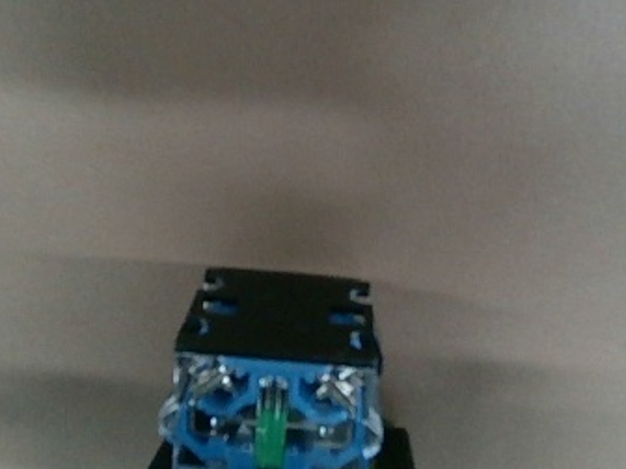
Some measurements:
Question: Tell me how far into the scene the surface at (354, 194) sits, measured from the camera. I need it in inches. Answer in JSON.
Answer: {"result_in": 5.3}

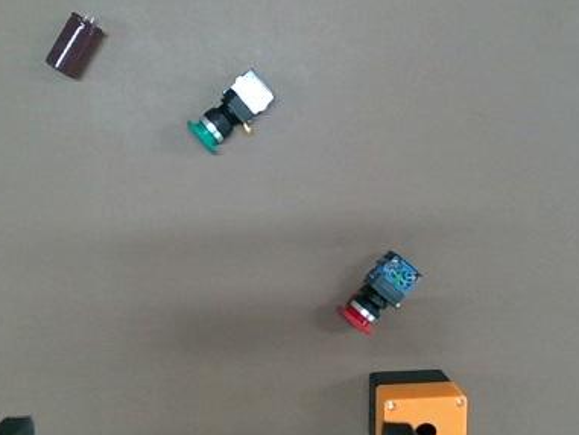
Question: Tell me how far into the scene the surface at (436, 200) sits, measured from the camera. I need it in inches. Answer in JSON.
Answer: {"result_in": 22.9}

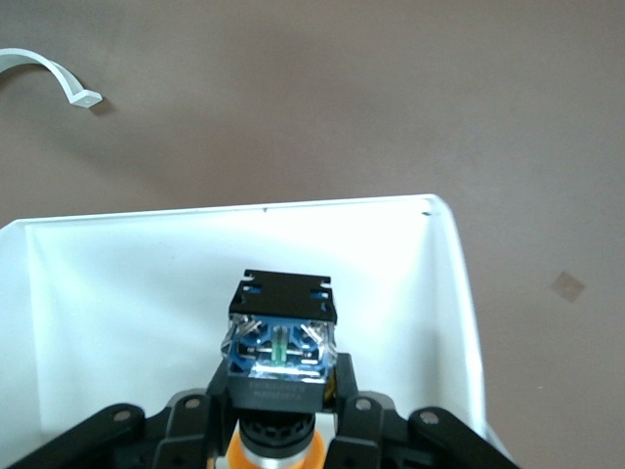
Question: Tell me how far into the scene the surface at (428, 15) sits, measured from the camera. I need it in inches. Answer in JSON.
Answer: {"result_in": 16.1}

